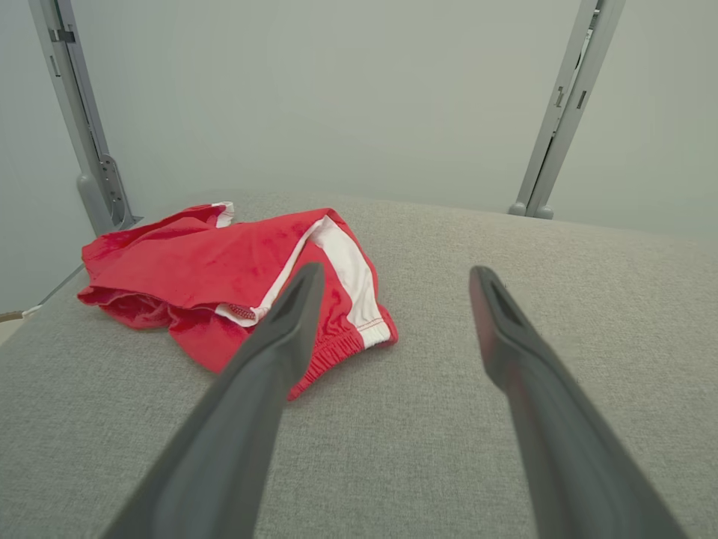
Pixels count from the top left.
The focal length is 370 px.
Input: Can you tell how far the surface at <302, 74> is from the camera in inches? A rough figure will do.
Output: Approximately 29 inches
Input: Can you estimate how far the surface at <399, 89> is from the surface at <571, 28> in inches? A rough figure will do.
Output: Approximately 14 inches
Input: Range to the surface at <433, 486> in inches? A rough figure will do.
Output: Approximately 8 inches
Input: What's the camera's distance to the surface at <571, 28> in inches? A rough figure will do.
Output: Approximately 25 inches
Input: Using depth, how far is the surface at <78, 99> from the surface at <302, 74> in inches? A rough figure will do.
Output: Approximately 18 inches
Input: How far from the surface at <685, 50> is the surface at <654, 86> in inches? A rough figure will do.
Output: Approximately 3 inches
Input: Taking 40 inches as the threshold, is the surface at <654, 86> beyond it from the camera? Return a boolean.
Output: False
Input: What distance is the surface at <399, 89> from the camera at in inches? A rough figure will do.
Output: Approximately 29 inches
